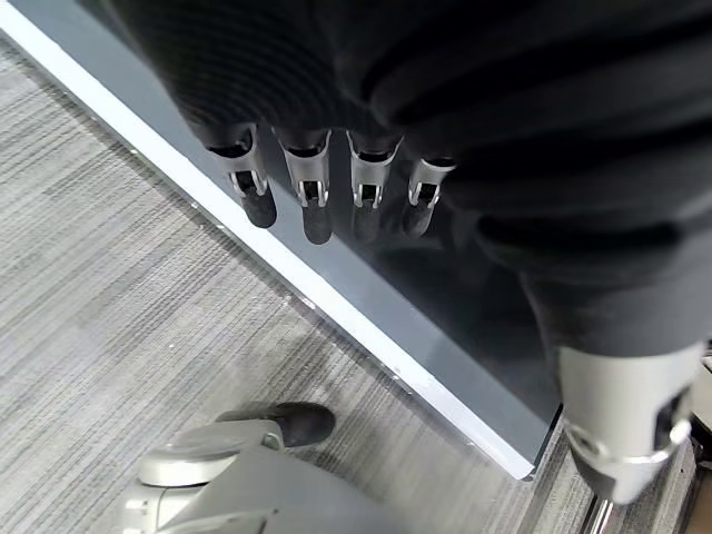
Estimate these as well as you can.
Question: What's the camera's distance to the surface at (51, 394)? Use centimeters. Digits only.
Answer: 48.3

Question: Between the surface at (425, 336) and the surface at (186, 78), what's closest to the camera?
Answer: surface at (186, 78)

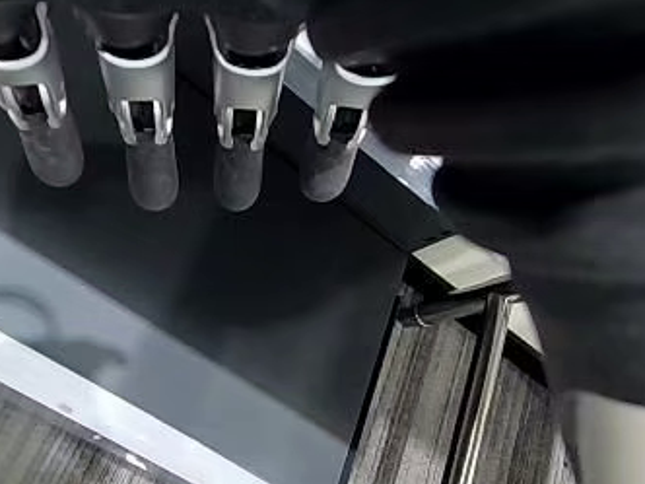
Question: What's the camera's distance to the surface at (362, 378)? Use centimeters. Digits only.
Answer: 61.0

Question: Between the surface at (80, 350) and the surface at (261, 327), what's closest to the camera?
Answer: surface at (80, 350)

